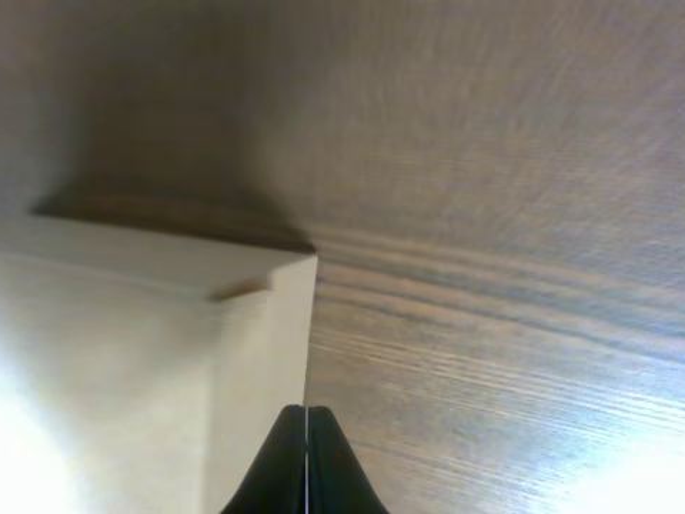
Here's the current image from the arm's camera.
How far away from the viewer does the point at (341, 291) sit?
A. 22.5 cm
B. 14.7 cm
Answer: A
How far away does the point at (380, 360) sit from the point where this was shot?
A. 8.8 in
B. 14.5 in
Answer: A
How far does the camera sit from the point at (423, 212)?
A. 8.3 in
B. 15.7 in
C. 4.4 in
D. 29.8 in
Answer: A
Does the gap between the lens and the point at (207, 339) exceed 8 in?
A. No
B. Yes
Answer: A
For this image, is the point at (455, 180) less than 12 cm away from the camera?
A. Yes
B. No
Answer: B
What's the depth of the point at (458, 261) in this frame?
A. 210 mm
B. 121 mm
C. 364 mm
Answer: A
